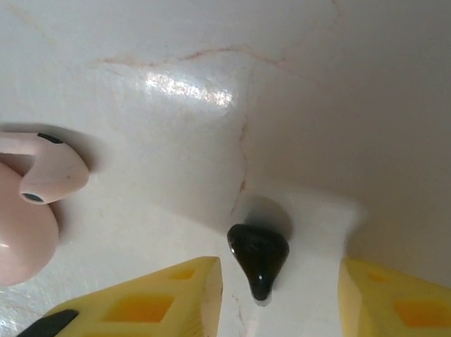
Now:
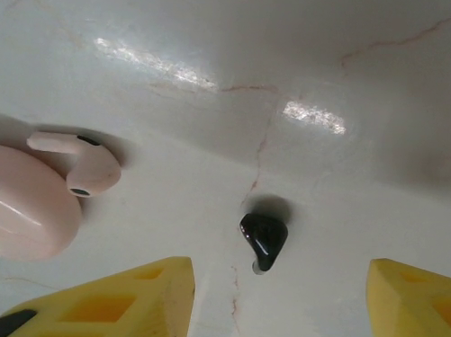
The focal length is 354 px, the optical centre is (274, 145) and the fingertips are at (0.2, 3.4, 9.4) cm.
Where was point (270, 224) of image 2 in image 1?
[264, 238]
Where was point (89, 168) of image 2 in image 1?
[45, 169]
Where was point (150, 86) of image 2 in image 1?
[105, 63]
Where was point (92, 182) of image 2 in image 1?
[46, 185]
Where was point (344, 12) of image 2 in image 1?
out of view
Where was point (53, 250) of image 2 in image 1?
[27, 272]
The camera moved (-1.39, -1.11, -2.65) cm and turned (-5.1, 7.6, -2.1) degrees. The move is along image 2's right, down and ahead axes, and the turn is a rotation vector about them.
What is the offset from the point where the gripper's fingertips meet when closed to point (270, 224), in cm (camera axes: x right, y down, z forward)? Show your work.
Same point in image 1: (264, 238)
Lens distortion: small
Corrected for the turn = (264, 238) rotated by (5.1, -7.6, 2.1) degrees = (214, 205)
Shift in x = 214 - 270 = -56 px
Pixels from centre = 214 - 274 = -60 px
Depth = (focal length * move right - pixels from centre * move ahead) / shift = (354 * (-1.39) - (-60) * (-2.65)) / (-56) = (-492.06 - 159) / (-56) = -651.06 / (-56) = 11.6 cm
Right of the camera = (x - centre x) * depth / focal length = (270 - 274) * 11.6 / 354 = -0.1 cm
Down from the camera = (y - centre y) * depth / focal length = (224 - 145) * 11.6 / 354 = 2.6 cm
From the fingertips = (right, down, depth) - fingertips = (-0.1, 2.6, 11.6) - (0.2, 3.4, 9.4) = (-0.3, -0.8, 2.2) cm
Between the fingers? no
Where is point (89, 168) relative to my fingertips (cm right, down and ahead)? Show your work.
Same point in image 1: (45, 169)
Lens distortion: small
Corrected for the turn = (45, 169) rotated by (5.1, -7.6, 2.1) degrees = (-28, 128)
Shift in x = -28 - 89 = -117 px
Pixels from centre = -28 - 274 = -302 px
Depth = (focal length * move right - pixels from centre * move ahead) / shift = (354 * (-1.39) - (-302) * (-2.65)) / (-117) = (-492.06 - 800.3) / (-117) = -1292.36 / (-117) = 11.0 cm
Right of the camera = (x - centre x) * depth / focal length = (89 - 274) * 11.0 / 354 = -5.7 cm
Down from the camera = (y - centre y) * depth / focal length = (168 - 145) * 11.0 / 354 = 0.7 cm
From the fingertips = (right, down, depth) - fingertips = (-5.7, 0.7, 11.0) - (0.2, 3.4, 9.4) = (-5.9, -2.7, 1.6) cm
Between the fingers? no
